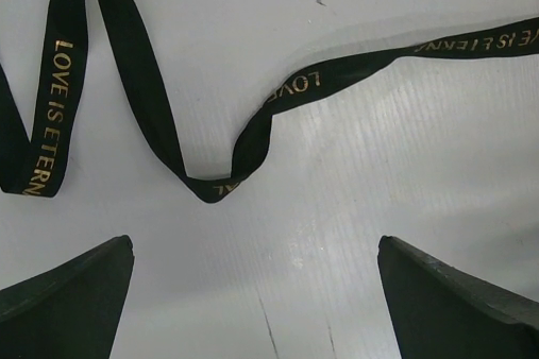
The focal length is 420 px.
Give me the side offset to the black gold-lettered ribbon located at (30, 167), measured from the fingertips.

left: 0.131 m

Suppose you drive the end effector forward by 0.1 m. Would you still come up short of the black gold-lettered ribbon located at (30, 167)?

no

